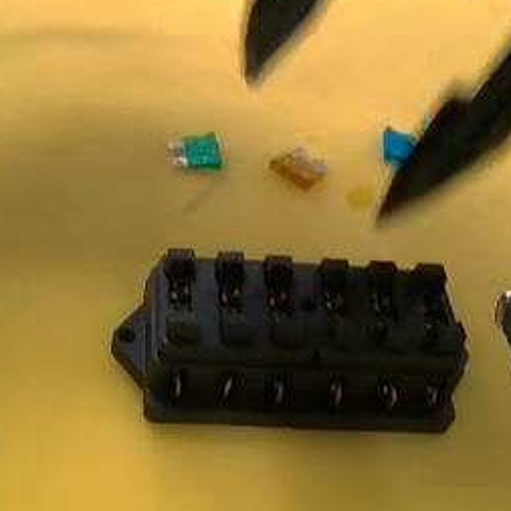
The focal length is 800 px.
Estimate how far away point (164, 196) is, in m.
0.303
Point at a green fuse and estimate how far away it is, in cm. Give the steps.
Pixel: (194, 150)
Endpoints: (170, 151), (221, 151)
Size in the image = 221 - 170 = 51 px
True size ~ 2.0 cm
Distance = focal length * true size / size in the image = 800 * 2.0 / 51 = 31.4 cm
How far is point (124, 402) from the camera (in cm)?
24.3
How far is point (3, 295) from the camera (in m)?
0.266
